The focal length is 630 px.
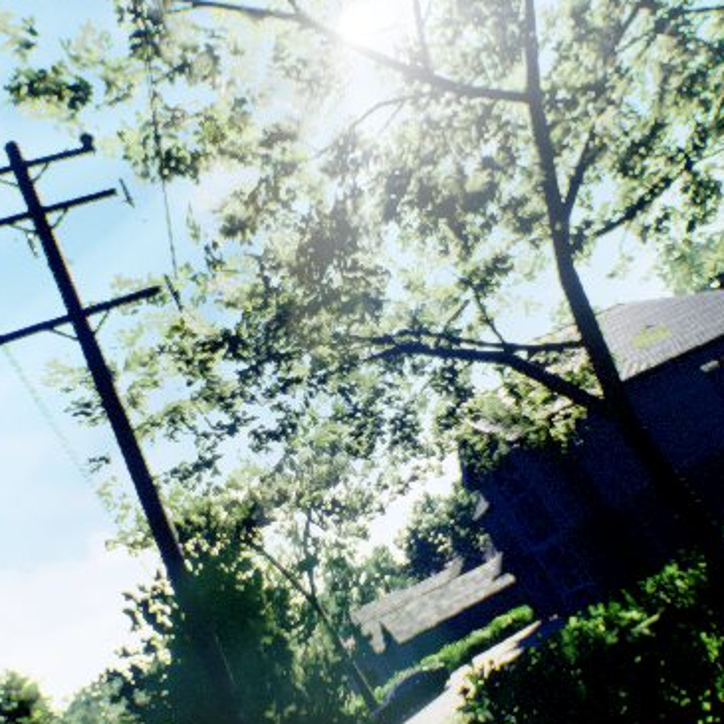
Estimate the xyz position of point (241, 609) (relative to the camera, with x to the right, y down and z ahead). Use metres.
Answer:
(-1.61, 3.27, 8.08)

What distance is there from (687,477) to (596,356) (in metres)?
11.8

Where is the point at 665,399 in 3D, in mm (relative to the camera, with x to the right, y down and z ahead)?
(10359, 1372, 22528)

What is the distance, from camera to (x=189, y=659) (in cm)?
781

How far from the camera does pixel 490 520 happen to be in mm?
39183

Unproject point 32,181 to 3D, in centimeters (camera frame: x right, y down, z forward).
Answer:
(-443, -240, 839)

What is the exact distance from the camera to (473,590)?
50.6 m

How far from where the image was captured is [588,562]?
20241mm

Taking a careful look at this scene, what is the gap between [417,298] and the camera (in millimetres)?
11682

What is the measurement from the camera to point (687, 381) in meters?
23.0

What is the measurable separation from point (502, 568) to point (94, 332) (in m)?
34.6

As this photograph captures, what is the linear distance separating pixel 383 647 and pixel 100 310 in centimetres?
5525

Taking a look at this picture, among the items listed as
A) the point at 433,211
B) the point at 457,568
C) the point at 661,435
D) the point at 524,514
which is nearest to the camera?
the point at 433,211

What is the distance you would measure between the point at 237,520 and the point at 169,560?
37.9m

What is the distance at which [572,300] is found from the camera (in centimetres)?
1193

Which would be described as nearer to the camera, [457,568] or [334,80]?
[334,80]

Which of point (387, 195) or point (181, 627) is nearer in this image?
point (181, 627)

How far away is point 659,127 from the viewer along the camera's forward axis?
1150cm

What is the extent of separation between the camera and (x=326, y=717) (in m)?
7.78

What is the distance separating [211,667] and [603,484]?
17303mm

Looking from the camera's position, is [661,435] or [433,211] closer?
[433,211]

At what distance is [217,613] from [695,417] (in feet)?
64.0

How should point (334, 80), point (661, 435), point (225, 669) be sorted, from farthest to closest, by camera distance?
point (661, 435) → point (334, 80) → point (225, 669)
